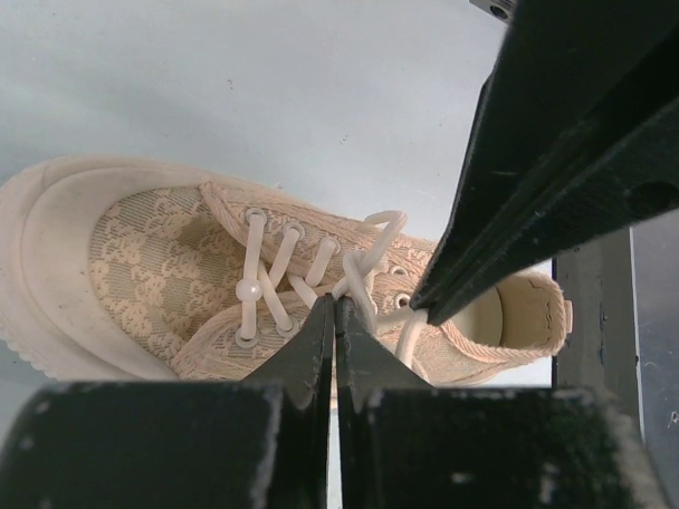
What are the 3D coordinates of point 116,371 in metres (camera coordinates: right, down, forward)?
(-0.073, 0.038, 0.142)

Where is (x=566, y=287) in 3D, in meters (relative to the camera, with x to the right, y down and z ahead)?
(0.192, 0.028, 0.367)

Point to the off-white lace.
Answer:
(271, 279)

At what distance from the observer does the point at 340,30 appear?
28.1 centimetres

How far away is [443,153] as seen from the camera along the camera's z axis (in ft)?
1.032

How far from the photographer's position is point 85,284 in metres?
0.135

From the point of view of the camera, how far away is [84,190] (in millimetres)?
140

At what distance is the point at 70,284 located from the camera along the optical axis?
13.3 centimetres

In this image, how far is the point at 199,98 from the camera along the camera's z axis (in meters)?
0.221

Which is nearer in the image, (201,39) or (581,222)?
(581,222)

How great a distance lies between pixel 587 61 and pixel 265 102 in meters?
0.201

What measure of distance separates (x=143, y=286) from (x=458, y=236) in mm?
110

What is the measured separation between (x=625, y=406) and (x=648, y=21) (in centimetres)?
42.2

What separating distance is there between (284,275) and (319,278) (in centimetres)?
1.5

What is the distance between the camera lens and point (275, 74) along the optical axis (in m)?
0.248

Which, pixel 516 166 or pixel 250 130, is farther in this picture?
pixel 250 130

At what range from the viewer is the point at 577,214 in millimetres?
86

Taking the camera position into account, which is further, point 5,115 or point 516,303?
point 516,303
